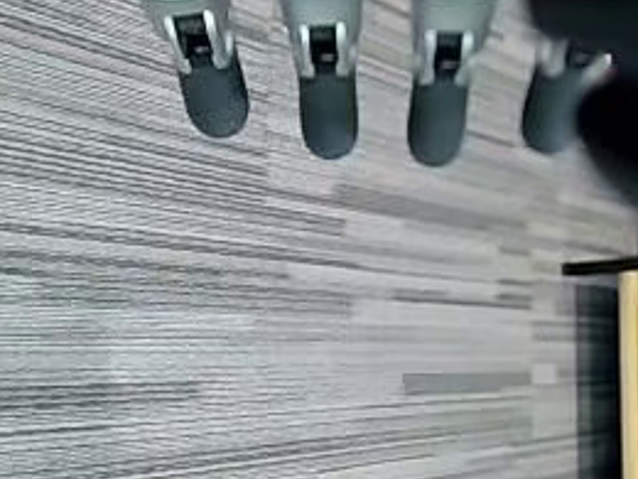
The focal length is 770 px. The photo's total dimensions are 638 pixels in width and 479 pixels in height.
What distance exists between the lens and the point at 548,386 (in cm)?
121.5

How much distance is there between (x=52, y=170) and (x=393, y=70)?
469 mm

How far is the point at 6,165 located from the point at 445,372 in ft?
1.997

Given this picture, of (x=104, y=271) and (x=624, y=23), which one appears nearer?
(x=624, y=23)

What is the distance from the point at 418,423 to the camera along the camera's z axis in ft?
3.291

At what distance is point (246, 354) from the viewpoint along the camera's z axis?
2.754 feet

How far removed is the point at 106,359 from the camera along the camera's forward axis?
74.3cm

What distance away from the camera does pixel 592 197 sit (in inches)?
52.72

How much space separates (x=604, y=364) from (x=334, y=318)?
66.6 centimetres

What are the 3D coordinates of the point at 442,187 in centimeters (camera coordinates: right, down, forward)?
(17.5, -7.2, 106.5)

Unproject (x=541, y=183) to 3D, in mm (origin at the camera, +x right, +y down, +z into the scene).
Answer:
(367, -93, 1229)

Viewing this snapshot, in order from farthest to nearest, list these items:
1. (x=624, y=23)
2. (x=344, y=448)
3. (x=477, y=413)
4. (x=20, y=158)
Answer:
(x=477, y=413)
(x=344, y=448)
(x=20, y=158)
(x=624, y=23)

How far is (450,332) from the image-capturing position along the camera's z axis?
41.56 inches

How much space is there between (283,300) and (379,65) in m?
0.339

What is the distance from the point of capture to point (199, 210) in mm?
814

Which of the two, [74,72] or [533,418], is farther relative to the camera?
[533,418]

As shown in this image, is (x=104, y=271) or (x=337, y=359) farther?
(x=337, y=359)

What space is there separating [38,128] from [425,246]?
20.07 inches

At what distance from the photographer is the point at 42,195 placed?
716 mm

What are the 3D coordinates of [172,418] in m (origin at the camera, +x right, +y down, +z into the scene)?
(-0.140, 0.178, 0.781)

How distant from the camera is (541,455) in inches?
46.75

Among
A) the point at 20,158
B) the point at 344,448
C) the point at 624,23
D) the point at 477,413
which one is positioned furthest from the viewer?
the point at 477,413

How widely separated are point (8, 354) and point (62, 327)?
49 mm
